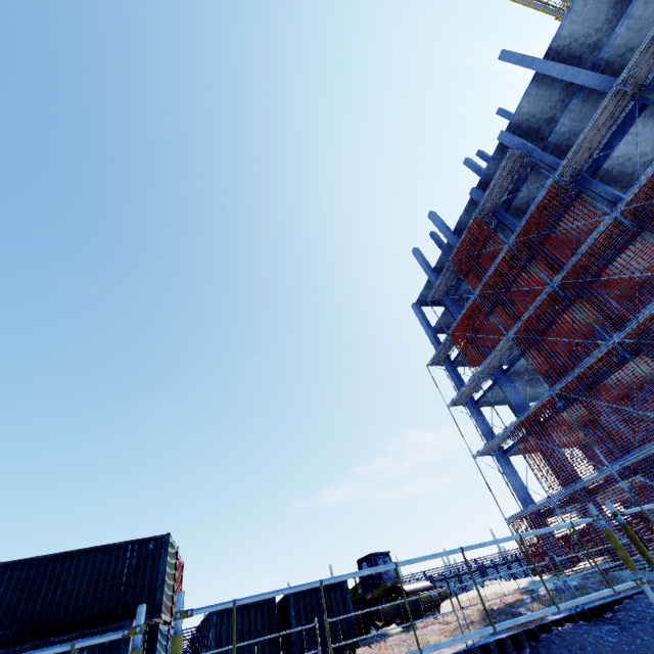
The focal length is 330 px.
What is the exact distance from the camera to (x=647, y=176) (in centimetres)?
1344

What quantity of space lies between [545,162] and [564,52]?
740 cm

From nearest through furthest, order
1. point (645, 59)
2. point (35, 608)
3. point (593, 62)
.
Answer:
point (35, 608) → point (645, 59) → point (593, 62)

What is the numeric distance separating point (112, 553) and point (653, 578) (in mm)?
20678

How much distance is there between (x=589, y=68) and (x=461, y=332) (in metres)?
18.6

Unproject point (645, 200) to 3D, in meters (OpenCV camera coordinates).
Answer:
(13.03, -5.17, 13.39)

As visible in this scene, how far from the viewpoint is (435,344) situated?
98.8 ft

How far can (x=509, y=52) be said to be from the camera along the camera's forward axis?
22266 millimetres

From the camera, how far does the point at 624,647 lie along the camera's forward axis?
27.9 feet

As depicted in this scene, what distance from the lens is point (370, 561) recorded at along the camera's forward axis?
16938 mm

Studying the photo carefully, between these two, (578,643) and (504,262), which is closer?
(578,643)

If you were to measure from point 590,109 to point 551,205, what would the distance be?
6122 millimetres

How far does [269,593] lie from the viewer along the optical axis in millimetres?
2322

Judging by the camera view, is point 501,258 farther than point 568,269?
Yes

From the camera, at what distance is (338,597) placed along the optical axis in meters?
13.2

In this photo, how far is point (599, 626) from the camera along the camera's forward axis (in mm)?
9367

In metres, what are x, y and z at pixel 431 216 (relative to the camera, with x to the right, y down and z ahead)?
(9.85, -10.43, 30.77)

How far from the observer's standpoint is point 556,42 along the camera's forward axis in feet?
64.1

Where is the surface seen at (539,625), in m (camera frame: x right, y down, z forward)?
(6.14, 8.66, 9.47)

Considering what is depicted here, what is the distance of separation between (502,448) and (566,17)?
26.3 metres

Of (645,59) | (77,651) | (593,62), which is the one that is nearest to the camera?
(77,651)

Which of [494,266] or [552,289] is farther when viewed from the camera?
[494,266]

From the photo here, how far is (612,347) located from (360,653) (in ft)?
51.4
